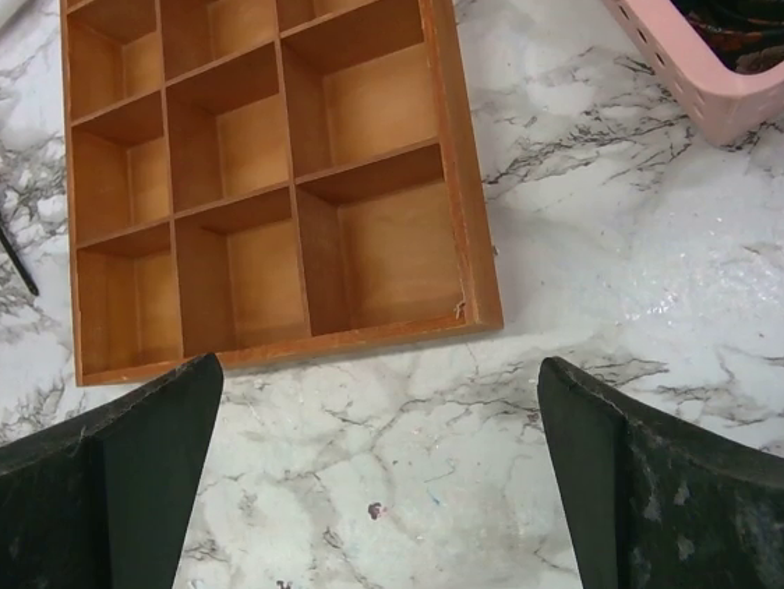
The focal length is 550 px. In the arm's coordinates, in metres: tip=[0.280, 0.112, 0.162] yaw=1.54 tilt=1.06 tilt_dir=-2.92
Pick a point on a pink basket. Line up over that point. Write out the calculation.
Pink basket: at (723, 101)
Where the gripper would land: (503, 372)
Gap right in the picture ≈ 0.098 m
Gap up in the picture ≈ 0.090 m
Picture right, in the arm's axes = (cos(yaw), sin(yaw)) = (cos(1.54), sin(1.54)) = (0.031, 1.000)
Picture up, in the arm's axes = (-sin(yaw), cos(yaw)) = (-1.000, 0.031)
Move = gap right × picture right + gap up × picture up = 0.098 × (0.031, 1.000) + 0.090 × (-1.000, 0.031) = (-0.087, 0.101) m
Target = tip + move = (0.280, 0.112) + (-0.087, 0.101) = (0.193, 0.213) m
Distance to move = √((-0.087)² + 0.101²) = 0.133 m
Lined up to begin with (within 0.02 m)? 0.133 ≥ 0.02, so no
